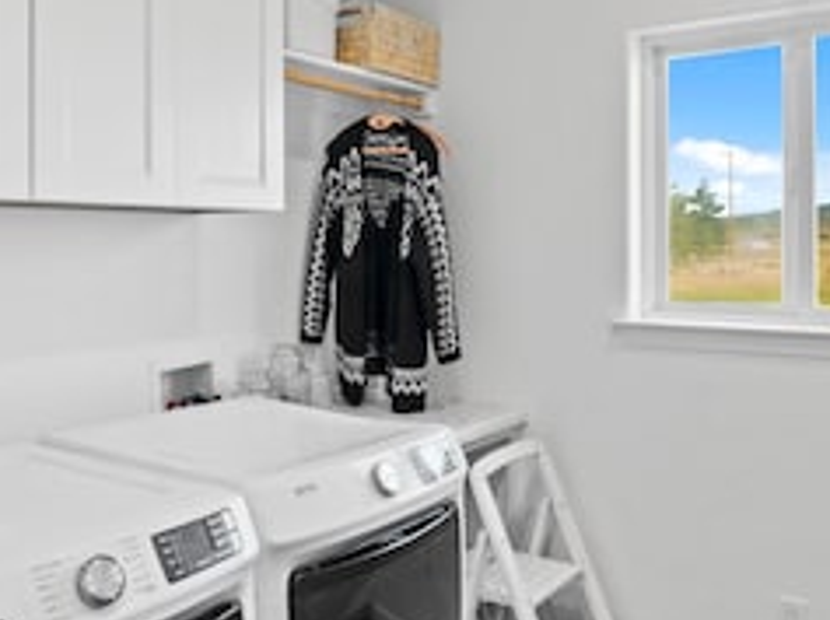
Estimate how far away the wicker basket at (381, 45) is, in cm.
289.3
